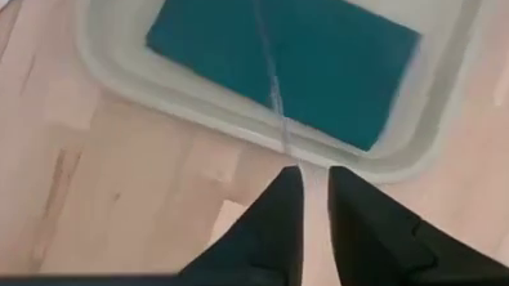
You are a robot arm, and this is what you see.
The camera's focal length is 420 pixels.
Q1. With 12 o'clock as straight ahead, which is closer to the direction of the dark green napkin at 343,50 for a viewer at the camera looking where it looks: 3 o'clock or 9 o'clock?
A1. 3 o'clock

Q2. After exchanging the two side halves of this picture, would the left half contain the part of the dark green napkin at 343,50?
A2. yes

